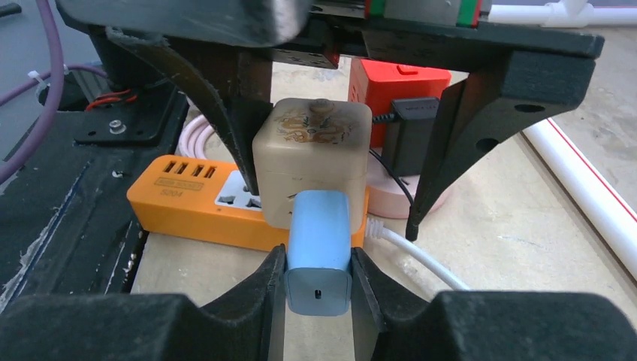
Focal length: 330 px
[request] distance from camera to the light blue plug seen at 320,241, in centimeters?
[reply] about 13.0 cm
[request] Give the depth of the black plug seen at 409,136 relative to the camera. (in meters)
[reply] about 0.213 m
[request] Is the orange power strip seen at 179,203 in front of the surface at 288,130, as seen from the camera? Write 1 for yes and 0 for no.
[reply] 0
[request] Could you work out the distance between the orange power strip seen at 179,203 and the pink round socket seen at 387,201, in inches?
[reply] about 5.6 in
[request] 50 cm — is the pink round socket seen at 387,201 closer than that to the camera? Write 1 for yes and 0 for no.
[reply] 1
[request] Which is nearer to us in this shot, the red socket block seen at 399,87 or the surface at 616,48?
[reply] the red socket block seen at 399,87
